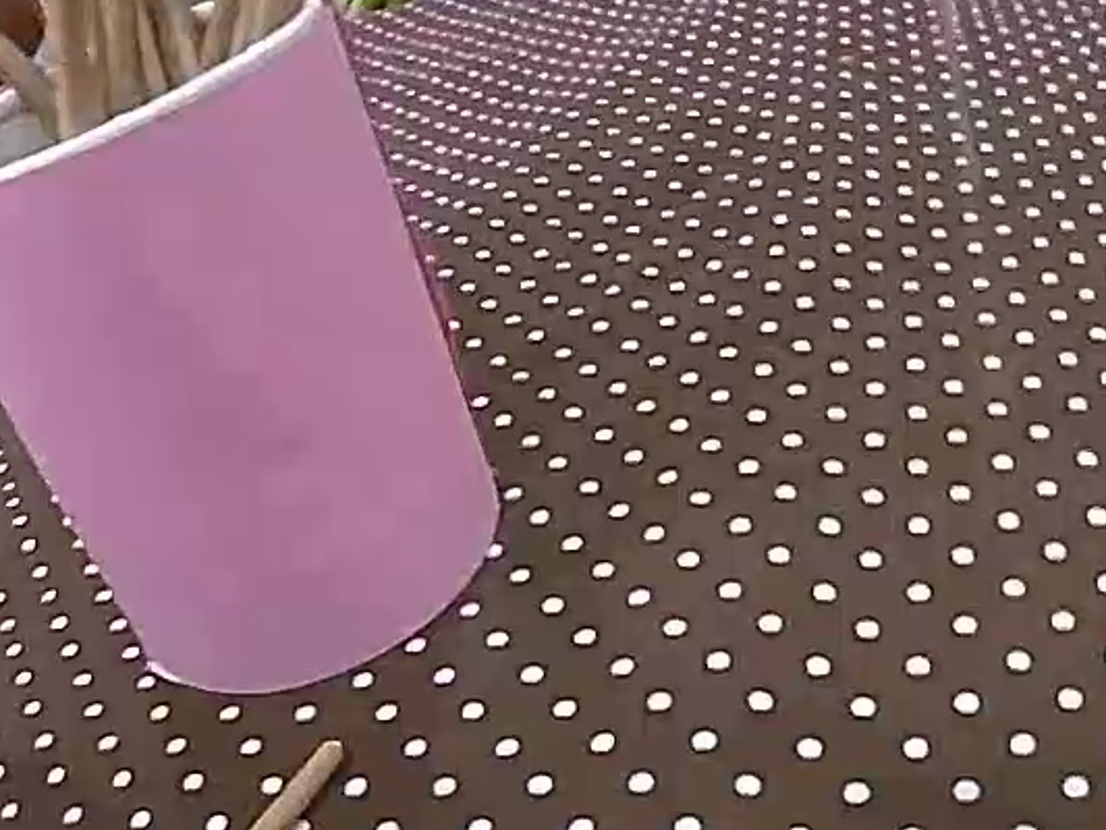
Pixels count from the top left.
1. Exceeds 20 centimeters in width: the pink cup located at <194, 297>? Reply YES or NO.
NO
